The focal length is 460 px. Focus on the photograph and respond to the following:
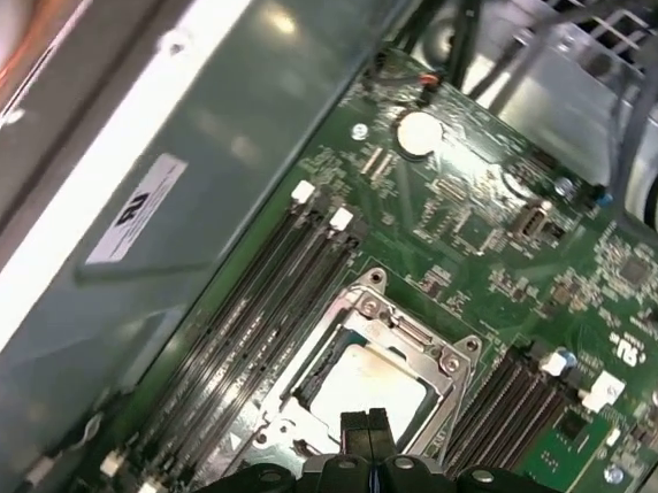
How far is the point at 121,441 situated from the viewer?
21.0 centimetres

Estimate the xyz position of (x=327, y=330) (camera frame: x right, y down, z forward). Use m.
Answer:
(-0.001, 0.039, 0.212)

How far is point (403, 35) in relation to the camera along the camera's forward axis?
0.23m

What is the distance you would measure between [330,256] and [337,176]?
0.126 ft

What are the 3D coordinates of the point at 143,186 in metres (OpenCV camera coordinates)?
(-0.041, -0.013, 0.101)

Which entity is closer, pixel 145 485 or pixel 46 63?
pixel 46 63

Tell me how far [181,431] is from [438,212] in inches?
6.29

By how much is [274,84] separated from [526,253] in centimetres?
14.5

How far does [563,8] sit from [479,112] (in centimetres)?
6.5

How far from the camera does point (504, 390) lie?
21.1 cm

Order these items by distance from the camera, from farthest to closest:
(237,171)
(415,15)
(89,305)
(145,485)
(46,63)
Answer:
(415,15) → (145,485) → (237,171) → (89,305) → (46,63)

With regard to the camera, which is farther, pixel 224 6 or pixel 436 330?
pixel 436 330

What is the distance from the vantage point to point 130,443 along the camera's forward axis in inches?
8.31

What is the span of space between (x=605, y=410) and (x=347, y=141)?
0.18 metres

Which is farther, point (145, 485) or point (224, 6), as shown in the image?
point (145, 485)

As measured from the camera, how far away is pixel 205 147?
0.12m

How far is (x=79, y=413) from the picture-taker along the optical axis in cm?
17.5

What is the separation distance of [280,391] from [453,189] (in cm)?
12.6

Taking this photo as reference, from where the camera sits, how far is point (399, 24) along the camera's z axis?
0.752 feet

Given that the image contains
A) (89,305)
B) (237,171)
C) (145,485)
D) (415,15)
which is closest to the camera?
(89,305)

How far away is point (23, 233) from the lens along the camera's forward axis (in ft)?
0.22

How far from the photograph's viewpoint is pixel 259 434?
0.21 m

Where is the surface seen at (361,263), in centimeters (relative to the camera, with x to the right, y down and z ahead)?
(1.6, 0.8, 21.6)
